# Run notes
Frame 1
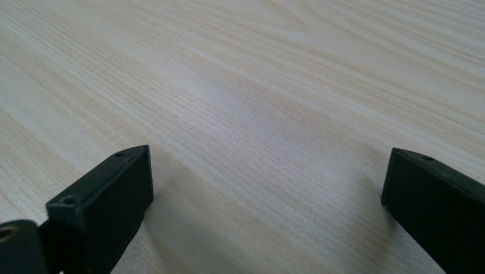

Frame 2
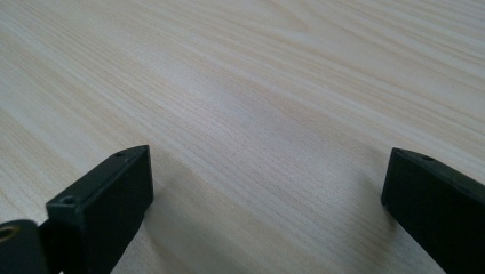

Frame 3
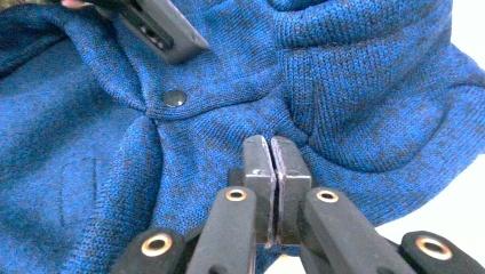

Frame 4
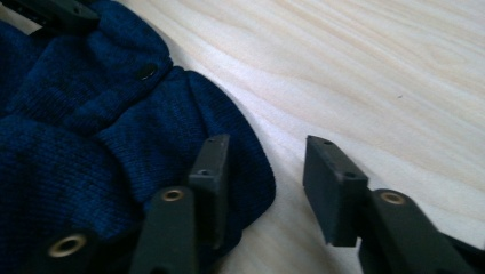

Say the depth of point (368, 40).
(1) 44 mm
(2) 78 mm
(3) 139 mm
(3)
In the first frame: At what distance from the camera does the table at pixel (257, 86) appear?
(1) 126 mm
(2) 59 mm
(1)
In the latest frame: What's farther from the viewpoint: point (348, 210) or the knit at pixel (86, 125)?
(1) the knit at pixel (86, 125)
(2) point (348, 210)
(1)
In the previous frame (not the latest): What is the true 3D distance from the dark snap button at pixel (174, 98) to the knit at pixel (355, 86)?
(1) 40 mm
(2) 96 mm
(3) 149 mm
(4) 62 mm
(2)
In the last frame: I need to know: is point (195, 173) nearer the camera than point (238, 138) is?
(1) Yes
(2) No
(1)
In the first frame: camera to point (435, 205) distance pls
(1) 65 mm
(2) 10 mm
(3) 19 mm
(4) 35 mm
(1)
